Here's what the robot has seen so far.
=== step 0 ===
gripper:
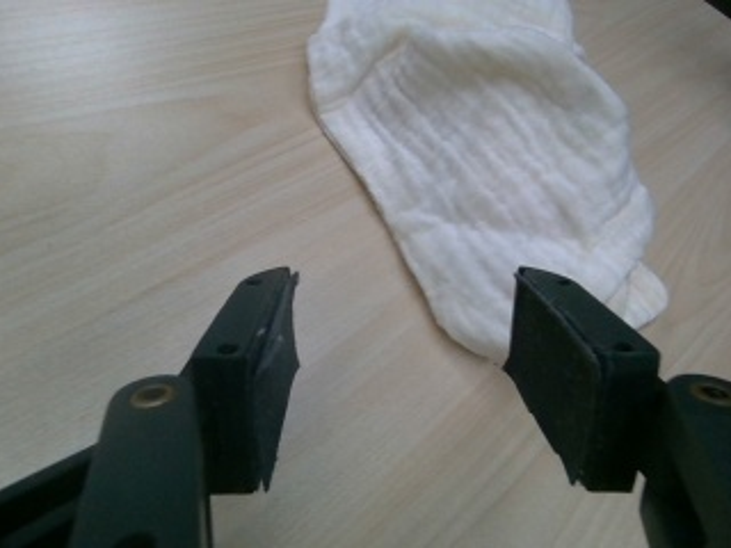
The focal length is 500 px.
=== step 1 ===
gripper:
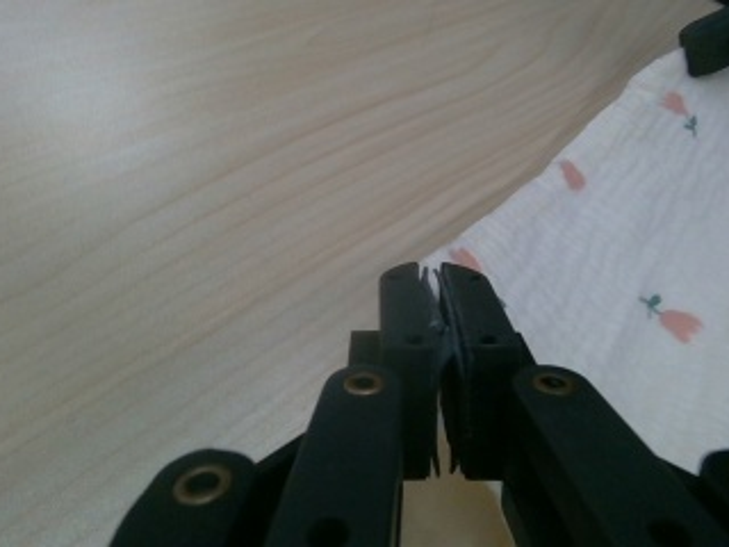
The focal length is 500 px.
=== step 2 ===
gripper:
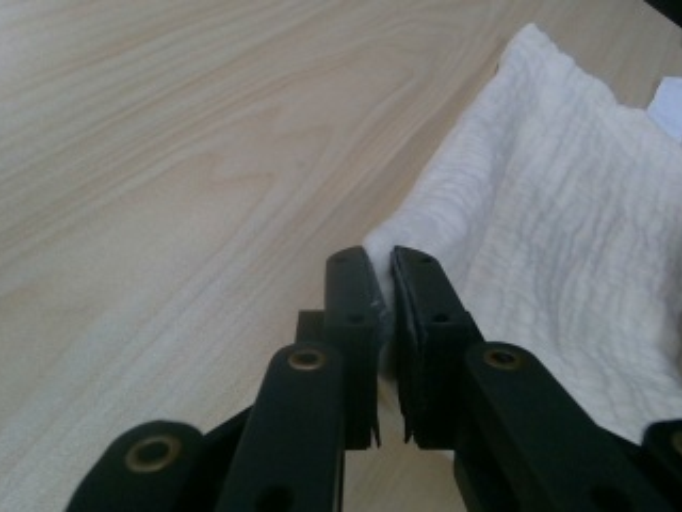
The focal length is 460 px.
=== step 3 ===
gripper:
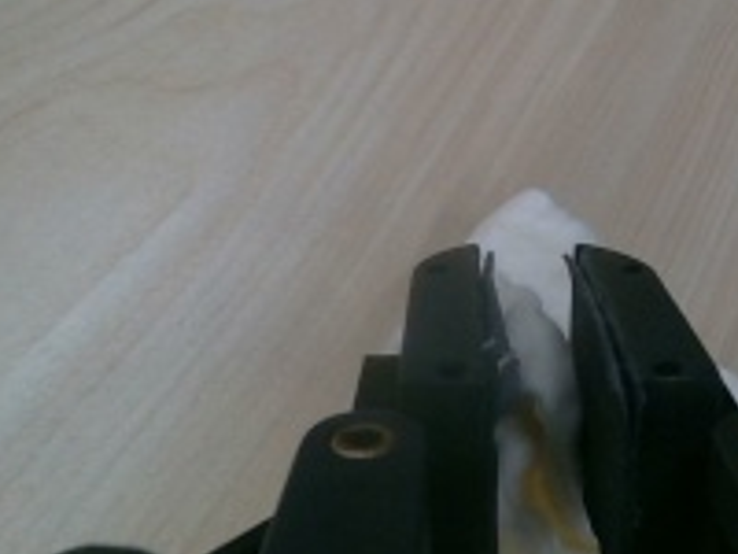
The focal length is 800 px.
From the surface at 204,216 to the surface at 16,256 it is 29mm.
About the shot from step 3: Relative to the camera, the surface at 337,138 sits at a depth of 154mm.
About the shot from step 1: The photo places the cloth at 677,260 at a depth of 198mm.
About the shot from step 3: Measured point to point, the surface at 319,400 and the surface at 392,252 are 31mm apart.
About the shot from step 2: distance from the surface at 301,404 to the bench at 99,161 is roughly 138mm
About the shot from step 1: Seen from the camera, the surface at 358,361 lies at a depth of 86mm.
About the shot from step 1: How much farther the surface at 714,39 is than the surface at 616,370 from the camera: 82mm.
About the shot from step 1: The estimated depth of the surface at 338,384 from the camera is 73mm.
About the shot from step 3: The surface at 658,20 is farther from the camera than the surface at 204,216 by 56mm.
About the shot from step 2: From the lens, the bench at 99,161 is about 161mm away.
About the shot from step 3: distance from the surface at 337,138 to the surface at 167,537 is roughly 76mm
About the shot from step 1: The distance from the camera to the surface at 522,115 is 241mm.
